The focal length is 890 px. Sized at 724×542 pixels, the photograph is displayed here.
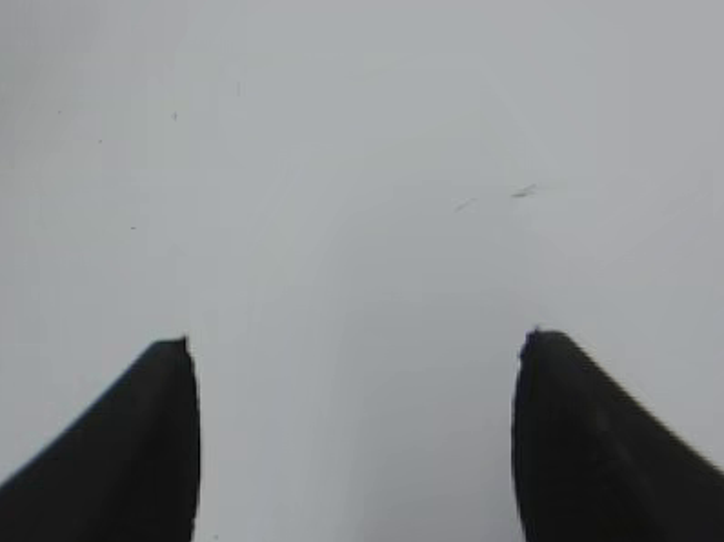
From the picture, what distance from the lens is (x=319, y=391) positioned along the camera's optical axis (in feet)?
1.09

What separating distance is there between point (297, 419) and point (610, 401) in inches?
9.39

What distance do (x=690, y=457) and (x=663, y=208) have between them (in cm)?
28.9

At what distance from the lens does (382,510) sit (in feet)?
1.02

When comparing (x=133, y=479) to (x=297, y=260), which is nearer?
(x=133, y=479)

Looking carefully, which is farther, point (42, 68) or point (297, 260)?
point (42, 68)

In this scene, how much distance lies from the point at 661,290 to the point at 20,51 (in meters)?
0.31

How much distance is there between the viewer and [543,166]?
37.4cm

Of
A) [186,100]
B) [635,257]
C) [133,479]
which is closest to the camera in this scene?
[133,479]

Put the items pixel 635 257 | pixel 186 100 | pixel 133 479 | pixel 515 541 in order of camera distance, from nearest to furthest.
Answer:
pixel 133 479 < pixel 515 541 < pixel 635 257 < pixel 186 100

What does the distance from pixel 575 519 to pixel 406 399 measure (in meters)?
0.23

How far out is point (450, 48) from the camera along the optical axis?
0.41 meters

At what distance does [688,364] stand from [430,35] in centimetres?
18.8

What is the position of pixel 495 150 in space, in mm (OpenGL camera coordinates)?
(57, 52, -380)

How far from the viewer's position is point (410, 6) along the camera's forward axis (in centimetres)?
42.2

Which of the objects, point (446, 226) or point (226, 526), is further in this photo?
point (446, 226)

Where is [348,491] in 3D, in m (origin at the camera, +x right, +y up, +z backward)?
(-0.005, -0.076, -0.315)

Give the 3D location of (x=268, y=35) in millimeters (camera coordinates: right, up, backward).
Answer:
(-44, 112, -419)

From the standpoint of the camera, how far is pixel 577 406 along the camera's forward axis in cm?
9.7

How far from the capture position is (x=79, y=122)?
0.40m

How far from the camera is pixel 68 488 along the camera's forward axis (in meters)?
0.08

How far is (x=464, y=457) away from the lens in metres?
0.32

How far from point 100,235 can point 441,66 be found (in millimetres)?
168
